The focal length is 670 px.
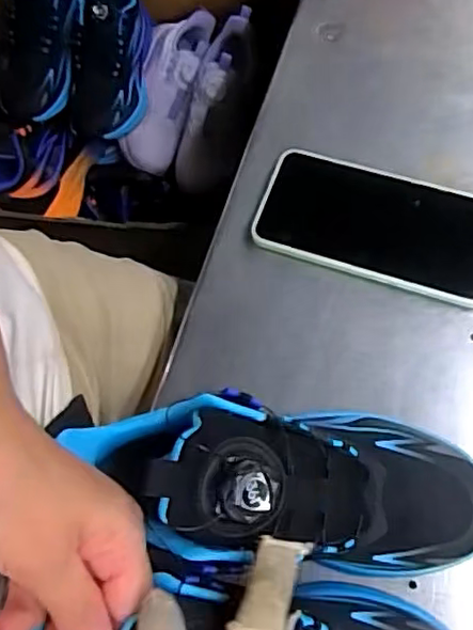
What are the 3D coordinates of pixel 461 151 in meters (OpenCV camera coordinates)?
(0.159, -0.115, 0.457)

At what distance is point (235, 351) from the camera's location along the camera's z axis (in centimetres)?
44.1

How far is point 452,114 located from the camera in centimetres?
47.1

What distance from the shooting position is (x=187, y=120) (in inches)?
34.33

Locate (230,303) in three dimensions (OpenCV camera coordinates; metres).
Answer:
(-0.003, -0.008, 0.454)

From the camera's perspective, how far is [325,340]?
0.431 meters

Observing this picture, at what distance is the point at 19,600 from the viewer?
0.966 feet

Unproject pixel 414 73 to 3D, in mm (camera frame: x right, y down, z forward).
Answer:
(135, -182, 490)

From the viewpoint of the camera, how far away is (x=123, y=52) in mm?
818

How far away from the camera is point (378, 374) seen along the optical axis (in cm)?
41.8

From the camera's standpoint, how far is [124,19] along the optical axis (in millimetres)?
817

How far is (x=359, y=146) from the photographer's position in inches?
18.35
